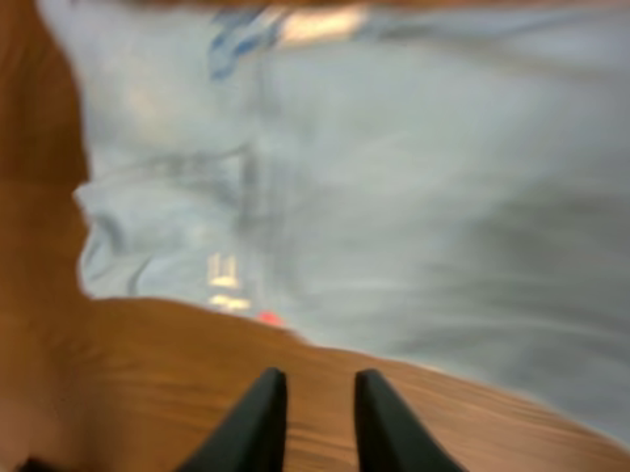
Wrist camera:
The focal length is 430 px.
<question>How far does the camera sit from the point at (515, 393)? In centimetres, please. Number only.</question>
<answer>23.2</answer>
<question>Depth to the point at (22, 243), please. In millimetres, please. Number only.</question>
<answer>450</answer>
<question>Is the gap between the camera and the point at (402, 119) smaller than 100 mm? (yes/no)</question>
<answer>no</answer>
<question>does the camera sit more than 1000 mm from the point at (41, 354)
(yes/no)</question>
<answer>no</answer>
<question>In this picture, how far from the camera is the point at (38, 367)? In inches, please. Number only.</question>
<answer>19.4</answer>
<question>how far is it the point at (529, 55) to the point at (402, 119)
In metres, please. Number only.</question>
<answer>0.065</answer>
